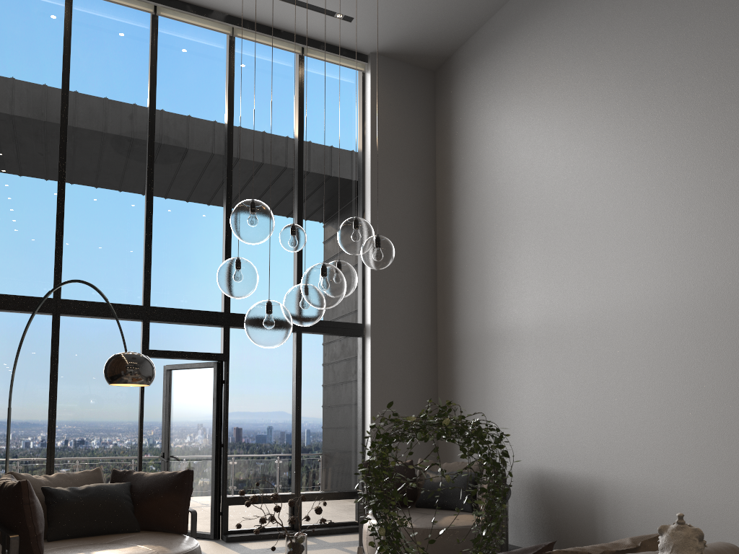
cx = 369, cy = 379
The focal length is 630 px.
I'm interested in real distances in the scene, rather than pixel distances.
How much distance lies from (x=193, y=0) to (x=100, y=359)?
4.11 metres

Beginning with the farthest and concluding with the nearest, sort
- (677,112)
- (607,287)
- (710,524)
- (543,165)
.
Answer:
(543,165)
(607,287)
(677,112)
(710,524)

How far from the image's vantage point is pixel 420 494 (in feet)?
21.6

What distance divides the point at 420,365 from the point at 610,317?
2.85 metres

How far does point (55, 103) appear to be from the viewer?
258 inches

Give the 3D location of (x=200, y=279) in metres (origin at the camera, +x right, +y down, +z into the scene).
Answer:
(-1.89, -1.13, 7.09)

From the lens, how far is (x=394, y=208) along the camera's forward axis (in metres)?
7.96

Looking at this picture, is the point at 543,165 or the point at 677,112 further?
the point at 543,165

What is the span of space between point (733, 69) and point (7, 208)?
21.3 feet

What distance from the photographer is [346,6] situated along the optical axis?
710 centimetres

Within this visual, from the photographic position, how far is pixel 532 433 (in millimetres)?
6408

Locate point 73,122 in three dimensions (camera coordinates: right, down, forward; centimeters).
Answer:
(-310, -270, 662)

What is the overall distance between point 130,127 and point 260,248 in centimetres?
187

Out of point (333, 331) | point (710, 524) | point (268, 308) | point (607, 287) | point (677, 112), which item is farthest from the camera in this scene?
point (333, 331)

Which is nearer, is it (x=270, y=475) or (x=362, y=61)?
(x=270, y=475)

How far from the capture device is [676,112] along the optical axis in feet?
16.5

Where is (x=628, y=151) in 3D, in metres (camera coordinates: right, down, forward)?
(2.23, -1.96, 5.43)

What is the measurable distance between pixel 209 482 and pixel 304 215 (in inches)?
133

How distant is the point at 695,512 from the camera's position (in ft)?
15.6

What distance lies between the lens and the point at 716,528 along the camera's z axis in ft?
15.1

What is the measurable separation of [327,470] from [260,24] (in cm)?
532

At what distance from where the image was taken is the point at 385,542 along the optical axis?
1241 millimetres

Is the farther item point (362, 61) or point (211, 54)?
point (362, 61)
